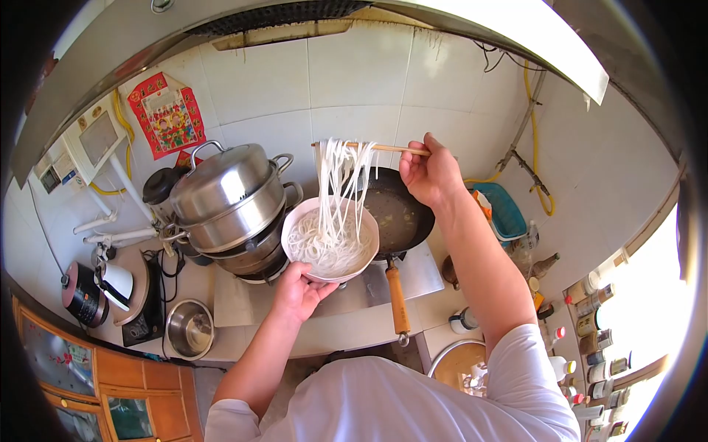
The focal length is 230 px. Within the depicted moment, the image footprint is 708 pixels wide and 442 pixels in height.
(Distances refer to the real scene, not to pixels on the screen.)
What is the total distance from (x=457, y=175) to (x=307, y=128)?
0.536 m

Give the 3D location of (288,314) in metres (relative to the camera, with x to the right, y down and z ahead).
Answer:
(-0.103, 0.145, 0.362)

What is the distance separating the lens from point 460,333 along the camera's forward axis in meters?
0.682

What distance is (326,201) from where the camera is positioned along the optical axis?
412 mm

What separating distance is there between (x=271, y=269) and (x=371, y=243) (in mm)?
345

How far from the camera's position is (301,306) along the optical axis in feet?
1.267

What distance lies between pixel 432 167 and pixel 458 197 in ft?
0.205

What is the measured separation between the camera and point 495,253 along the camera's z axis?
0.916 feet

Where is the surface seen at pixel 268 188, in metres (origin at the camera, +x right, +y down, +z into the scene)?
(-0.170, -0.088, 0.456)

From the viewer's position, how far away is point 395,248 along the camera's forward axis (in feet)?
2.112

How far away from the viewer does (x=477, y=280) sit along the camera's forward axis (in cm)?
28.8

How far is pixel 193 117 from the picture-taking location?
1.729 feet

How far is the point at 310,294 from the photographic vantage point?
43.5 centimetres

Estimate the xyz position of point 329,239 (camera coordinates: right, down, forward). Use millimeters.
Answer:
(-38, 19, 461)

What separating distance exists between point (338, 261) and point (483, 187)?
2.910 feet

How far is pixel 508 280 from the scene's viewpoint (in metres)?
0.264

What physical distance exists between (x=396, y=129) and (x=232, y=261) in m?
0.677
